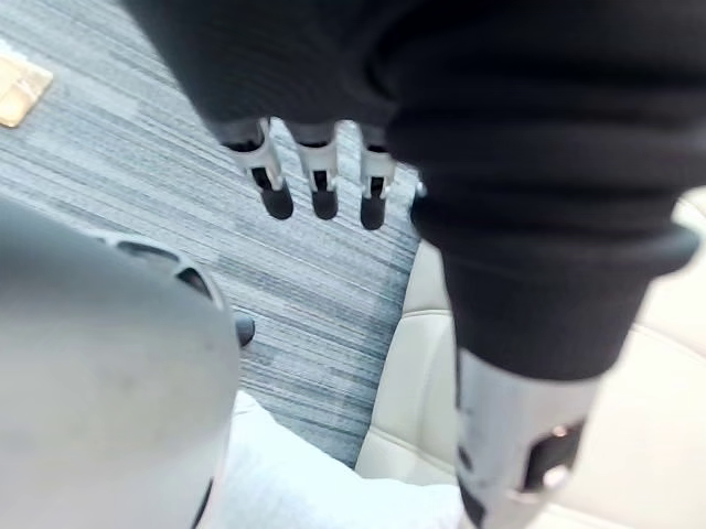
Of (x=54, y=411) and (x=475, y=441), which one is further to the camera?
(x=54, y=411)

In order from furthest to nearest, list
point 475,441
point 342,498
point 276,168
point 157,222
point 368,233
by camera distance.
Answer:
point 368,233
point 157,222
point 342,498
point 276,168
point 475,441

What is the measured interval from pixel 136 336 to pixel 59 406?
0.029 metres

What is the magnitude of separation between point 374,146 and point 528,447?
0.364 feet

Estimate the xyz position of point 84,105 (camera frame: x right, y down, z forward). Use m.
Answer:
(-0.411, -0.252, 0.494)

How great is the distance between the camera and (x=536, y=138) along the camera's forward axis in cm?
4.1

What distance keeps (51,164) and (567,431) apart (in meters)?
0.650

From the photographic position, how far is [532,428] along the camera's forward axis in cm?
6.0

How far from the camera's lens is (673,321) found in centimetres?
31.8

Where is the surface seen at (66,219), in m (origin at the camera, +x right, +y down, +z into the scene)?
(-0.409, -0.076, 0.464)

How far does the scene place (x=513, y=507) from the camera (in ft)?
0.274

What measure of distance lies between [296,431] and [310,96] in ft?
1.824

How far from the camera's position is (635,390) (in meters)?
0.290

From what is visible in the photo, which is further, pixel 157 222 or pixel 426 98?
pixel 157 222

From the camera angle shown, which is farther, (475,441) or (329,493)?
(329,493)

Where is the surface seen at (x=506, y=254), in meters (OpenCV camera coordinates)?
(0.022, -0.003, 0.051)

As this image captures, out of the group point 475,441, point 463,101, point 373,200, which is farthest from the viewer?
point 373,200

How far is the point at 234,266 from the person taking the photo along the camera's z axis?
532 millimetres

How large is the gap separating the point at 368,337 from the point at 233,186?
34.5cm

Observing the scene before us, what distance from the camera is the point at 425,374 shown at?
446 mm

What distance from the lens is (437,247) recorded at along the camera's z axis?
0.060 metres

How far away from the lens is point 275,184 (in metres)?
0.155
